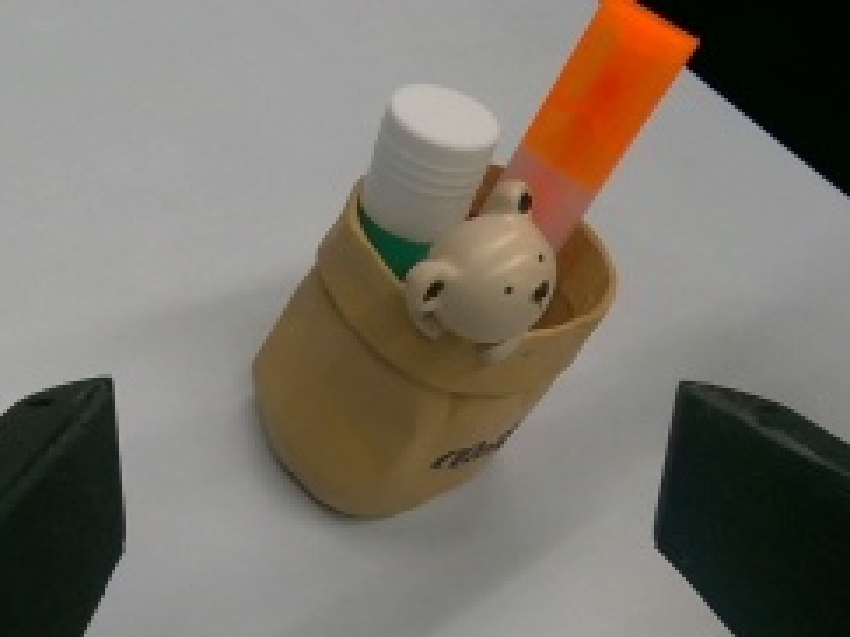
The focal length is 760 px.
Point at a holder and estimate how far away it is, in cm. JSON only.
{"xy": [390, 411], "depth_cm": 18.9}
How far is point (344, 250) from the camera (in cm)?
18.1
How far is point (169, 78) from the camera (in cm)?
33.1
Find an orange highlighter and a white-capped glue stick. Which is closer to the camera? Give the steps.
Orange highlighter: pixel (603, 106), depth ≈ 18.2 cm
White-capped glue stick: pixel (425, 159), depth ≈ 16.2 cm
Comparison: 16.2 < 18.2
Closer: white-capped glue stick
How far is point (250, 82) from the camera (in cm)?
34.9
